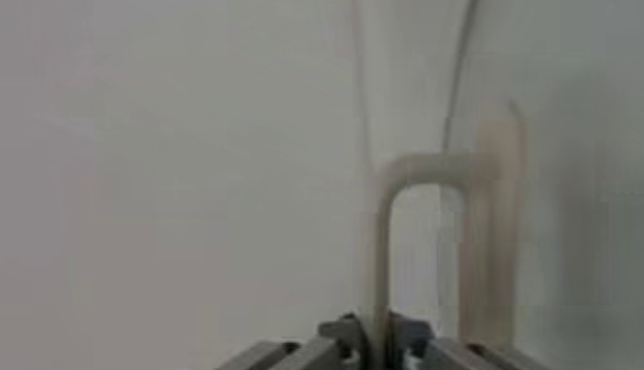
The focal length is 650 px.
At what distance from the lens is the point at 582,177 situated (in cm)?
22.4

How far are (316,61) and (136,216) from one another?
0.660 ft

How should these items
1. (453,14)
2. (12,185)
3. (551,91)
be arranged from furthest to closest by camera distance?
1. (12,185)
2. (453,14)
3. (551,91)

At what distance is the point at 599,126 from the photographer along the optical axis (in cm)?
20.9

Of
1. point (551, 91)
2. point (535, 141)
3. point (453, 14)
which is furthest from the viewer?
point (453, 14)

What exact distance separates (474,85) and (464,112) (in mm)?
20

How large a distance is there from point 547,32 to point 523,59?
0.023 m

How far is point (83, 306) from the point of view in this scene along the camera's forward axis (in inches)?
21.65

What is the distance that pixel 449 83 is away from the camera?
34.6 centimetres

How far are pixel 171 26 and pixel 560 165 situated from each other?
0.395 metres

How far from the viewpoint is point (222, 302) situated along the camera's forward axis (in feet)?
1.834

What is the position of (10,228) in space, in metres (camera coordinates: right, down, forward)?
(-0.257, 0.035, 0.542)

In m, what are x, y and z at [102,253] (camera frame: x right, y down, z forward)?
(-0.183, 0.057, 0.549)

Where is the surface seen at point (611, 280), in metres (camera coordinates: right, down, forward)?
(0.098, 0.032, 0.214)

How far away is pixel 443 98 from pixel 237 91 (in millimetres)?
240

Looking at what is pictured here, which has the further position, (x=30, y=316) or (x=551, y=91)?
(x=30, y=316)

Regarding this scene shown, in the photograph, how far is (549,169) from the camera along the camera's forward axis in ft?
0.830

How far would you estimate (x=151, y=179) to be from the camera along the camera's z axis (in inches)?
21.60

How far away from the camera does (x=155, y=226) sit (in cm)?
55.1

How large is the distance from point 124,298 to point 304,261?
15.5 cm

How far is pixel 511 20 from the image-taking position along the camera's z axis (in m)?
0.263

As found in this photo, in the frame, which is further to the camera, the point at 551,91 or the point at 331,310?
the point at 331,310
